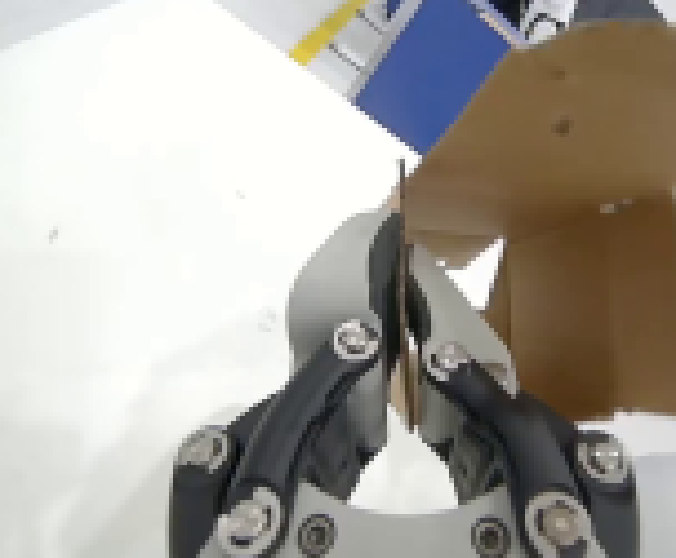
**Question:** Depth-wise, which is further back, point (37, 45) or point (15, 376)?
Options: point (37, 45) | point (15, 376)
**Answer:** point (37, 45)

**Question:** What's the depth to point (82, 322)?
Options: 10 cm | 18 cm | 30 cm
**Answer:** 30 cm

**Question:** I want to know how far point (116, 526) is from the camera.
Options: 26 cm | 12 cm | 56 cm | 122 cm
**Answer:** 26 cm

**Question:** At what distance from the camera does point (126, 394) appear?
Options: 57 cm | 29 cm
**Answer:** 29 cm

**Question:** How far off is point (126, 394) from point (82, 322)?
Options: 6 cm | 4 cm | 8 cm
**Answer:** 6 cm

